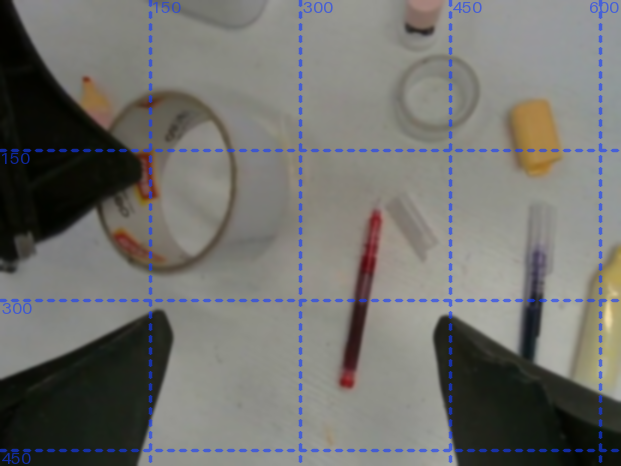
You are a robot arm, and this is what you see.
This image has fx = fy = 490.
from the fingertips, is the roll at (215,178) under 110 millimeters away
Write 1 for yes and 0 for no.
0

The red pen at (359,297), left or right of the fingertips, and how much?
right by 30 millimeters

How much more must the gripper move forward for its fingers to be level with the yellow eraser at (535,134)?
about 174 millimeters

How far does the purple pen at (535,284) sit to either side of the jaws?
right by 138 millimeters

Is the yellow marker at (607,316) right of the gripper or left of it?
right

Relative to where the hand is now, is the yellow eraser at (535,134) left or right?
right

